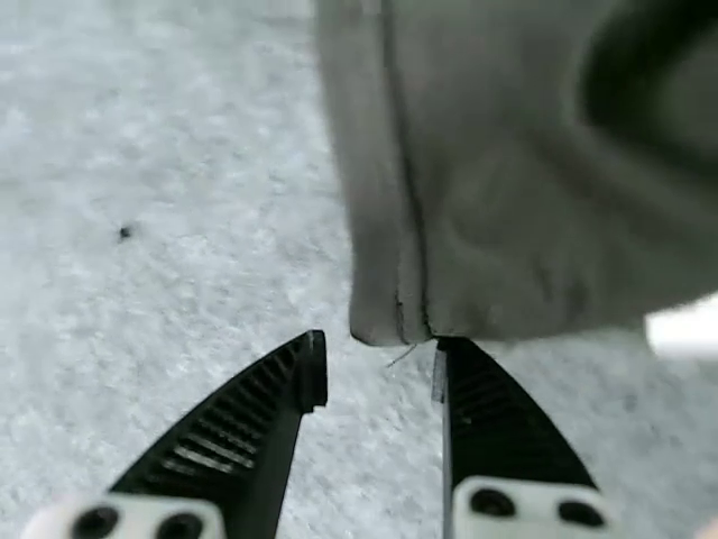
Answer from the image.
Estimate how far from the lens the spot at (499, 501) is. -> 7.4 cm.
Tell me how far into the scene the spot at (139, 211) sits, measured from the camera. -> 18.3 cm.
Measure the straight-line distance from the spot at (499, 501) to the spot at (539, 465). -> 1.3 cm.
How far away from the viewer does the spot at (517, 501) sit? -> 7.4 cm.
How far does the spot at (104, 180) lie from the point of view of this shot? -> 18.7 cm.
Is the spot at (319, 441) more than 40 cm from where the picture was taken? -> No.
